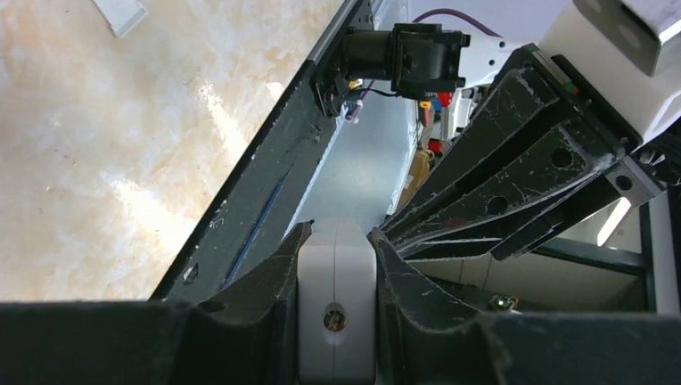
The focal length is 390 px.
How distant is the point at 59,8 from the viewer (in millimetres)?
188

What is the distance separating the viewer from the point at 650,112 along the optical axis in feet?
0.454

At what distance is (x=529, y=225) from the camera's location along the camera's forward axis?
0.192 m

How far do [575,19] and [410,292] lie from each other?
0.447 ft

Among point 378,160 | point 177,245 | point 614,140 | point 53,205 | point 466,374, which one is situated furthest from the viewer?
point 378,160

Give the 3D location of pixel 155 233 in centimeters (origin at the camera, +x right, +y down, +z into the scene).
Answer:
(-13.4, 3.0, 27.6)

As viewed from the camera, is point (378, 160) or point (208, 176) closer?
point (208, 176)

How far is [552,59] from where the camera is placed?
162 mm

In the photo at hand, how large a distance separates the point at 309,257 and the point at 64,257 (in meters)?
0.194

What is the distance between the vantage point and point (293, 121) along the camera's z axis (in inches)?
16.85

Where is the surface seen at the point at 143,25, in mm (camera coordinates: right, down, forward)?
(-122, -103, 234)

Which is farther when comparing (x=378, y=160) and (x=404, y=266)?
(x=378, y=160)

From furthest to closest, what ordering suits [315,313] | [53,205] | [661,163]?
[53,205], [661,163], [315,313]

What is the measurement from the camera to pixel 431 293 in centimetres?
8.4

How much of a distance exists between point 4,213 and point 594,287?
14.846 feet

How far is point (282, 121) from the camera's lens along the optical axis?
407 millimetres

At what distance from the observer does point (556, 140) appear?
146mm

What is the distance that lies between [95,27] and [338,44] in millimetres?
314

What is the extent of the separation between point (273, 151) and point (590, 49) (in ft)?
0.997

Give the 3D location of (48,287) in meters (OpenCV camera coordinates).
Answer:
(-0.162, 0.053, 0.211)

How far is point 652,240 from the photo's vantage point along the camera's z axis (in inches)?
152.47

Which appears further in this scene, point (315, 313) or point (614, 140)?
point (614, 140)

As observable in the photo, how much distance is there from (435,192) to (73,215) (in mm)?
201
